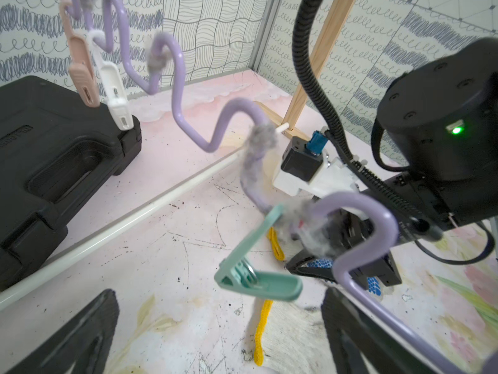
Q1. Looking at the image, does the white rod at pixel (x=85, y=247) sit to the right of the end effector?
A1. no

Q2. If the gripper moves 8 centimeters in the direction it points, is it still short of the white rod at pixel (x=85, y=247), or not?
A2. yes

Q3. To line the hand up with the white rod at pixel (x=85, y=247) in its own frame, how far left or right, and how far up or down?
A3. left 14.1 centimeters and down 6.9 centimeters

